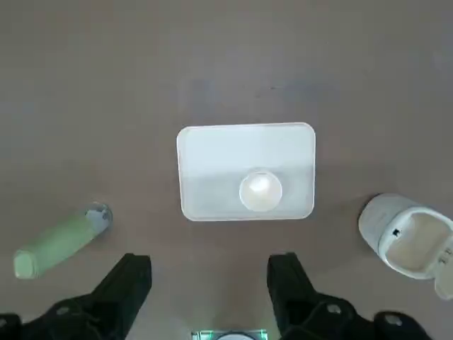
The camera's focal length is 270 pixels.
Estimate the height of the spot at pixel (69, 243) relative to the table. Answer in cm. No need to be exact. 15 cm
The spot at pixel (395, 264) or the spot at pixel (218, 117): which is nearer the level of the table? the spot at pixel (218, 117)
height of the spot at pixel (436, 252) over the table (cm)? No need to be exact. 12 cm
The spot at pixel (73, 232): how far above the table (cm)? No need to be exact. 13 cm
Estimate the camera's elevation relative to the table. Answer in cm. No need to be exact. 61 cm
